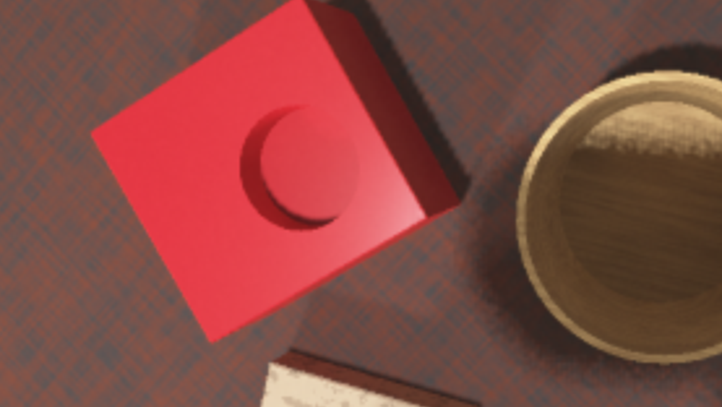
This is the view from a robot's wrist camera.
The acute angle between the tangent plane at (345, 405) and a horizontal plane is 0°.
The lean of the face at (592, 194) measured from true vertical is 90°.
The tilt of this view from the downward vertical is 17°.
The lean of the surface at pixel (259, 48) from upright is 90°.
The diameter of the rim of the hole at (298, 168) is 4 centimeters.
